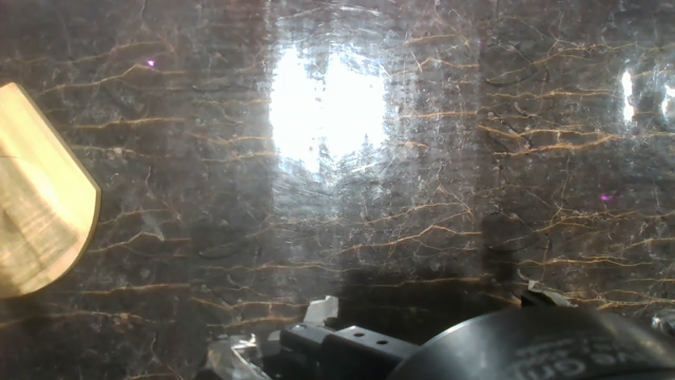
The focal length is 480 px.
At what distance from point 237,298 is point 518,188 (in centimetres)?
26.7

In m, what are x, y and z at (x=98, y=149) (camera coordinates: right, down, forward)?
(-0.218, -0.039, 0.425)

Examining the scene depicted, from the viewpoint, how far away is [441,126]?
0.421m

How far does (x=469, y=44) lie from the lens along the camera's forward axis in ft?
1.377

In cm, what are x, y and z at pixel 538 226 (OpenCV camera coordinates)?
(17.1, 2.9, 42.2)

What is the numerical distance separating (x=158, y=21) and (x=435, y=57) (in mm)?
245

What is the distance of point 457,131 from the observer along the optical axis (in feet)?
1.383

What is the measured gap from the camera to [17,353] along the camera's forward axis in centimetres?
43.0

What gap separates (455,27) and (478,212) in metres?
0.163

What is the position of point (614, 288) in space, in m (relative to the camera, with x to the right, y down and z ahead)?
(0.238, 0.084, 0.423)

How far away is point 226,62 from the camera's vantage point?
422 millimetres

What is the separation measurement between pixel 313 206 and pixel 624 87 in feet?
0.957

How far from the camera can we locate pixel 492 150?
42.2cm

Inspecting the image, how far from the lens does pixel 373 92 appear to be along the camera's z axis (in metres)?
0.421

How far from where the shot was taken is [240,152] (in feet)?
1.390

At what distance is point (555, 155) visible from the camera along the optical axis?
0.421m

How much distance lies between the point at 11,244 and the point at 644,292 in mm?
561

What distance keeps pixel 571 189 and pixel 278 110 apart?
266mm
